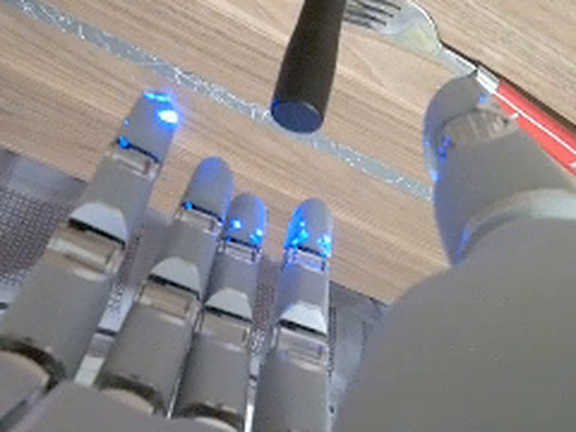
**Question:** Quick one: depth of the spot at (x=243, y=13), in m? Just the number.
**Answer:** 0.31

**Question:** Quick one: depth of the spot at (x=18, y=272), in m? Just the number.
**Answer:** 0.51

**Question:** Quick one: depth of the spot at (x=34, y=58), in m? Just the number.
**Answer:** 0.40

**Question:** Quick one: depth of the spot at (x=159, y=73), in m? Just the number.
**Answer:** 0.38

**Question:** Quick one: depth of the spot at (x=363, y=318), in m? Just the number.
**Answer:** 0.67

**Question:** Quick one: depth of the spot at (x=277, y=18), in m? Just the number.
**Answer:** 0.31

